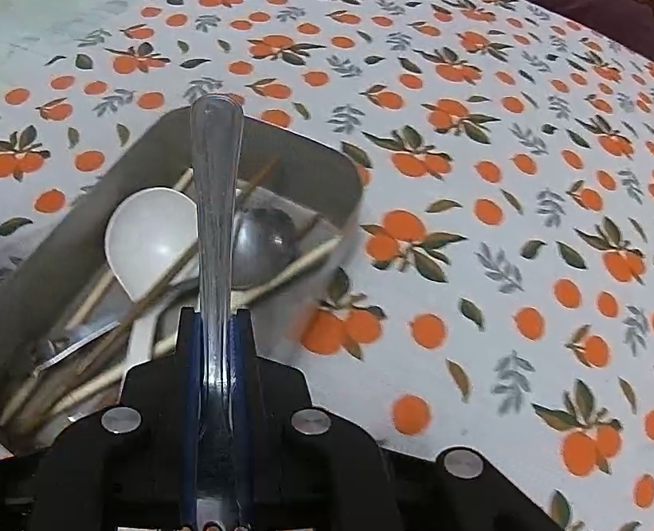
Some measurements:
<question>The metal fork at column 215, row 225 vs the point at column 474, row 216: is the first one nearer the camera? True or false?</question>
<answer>true</answer>
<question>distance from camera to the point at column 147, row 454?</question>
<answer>around 7.4 centimeters</answer>
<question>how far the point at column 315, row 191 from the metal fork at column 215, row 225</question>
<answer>around 14.4 centimeters</answer>
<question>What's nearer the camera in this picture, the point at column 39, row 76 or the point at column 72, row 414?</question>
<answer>the point at column 72, row 414</answer>
